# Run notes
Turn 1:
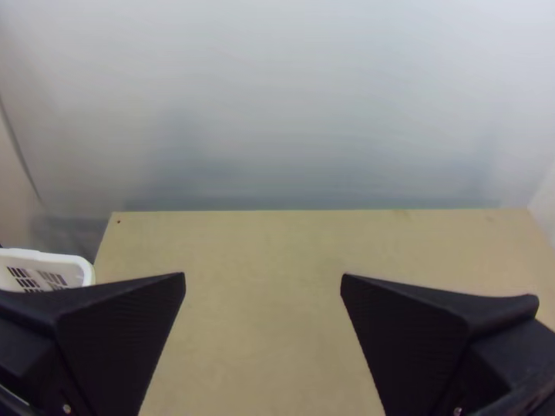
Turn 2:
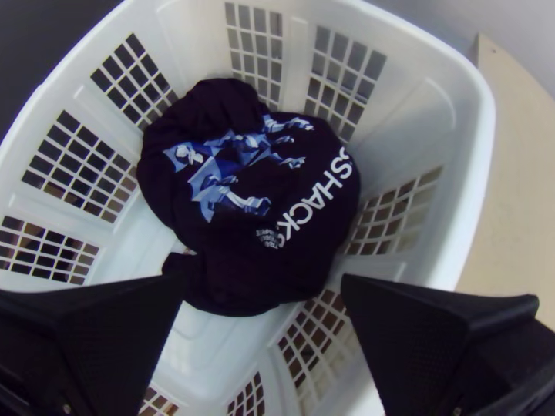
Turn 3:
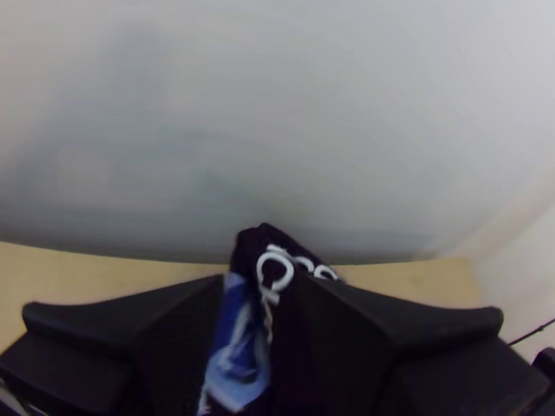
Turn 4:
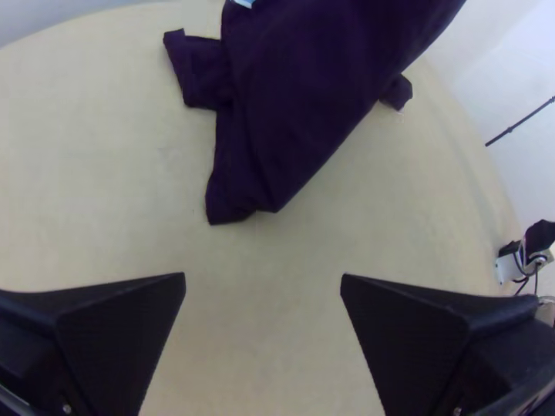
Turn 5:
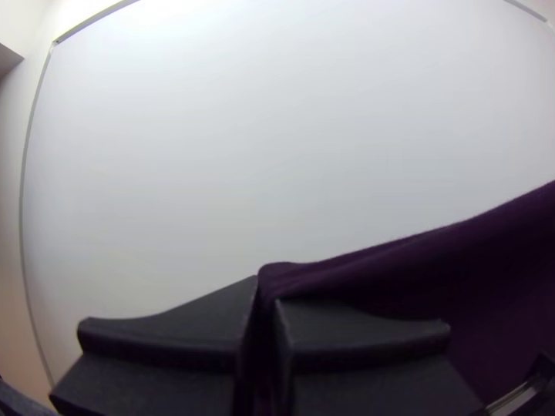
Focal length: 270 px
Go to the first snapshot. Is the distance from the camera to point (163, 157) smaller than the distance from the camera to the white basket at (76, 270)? no
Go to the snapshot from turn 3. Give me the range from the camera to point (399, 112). Estimated at 322 mm.
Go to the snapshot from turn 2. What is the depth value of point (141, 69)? Roughly 298 mm from the viewpoint.
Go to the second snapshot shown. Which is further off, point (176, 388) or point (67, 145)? Point (176, 388).
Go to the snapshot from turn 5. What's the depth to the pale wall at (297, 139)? 416 mm from the camera.
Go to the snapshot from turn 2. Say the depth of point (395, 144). 283 mm from the camera.
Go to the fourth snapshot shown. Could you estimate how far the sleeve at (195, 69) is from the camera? The camera is 262 mm from the sleeve at (195, 69).
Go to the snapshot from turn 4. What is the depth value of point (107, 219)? Close to 190 mm.
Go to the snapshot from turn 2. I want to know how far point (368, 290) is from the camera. Depth: 87 mm.
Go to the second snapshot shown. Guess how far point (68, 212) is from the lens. Somewhere near 287 mm.
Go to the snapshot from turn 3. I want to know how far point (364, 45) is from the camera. It's 239 mm away.
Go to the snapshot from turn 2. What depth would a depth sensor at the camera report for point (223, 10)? The camera is 263 mm from point (223, 10).
